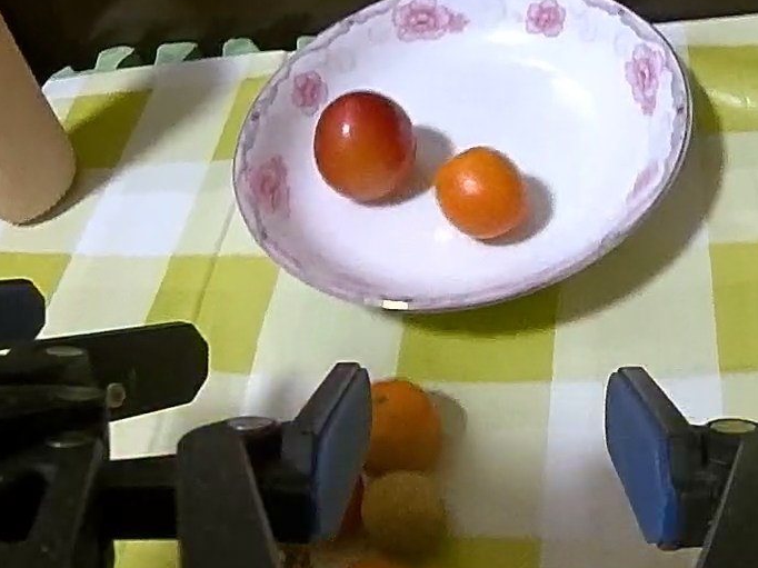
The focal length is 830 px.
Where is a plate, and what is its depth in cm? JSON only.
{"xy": [555, 76], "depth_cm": 37.3}
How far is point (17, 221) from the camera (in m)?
0.374
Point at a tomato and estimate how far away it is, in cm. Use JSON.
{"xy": [363, 146], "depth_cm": 32.1}
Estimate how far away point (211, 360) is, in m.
0.309
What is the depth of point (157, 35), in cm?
46.0
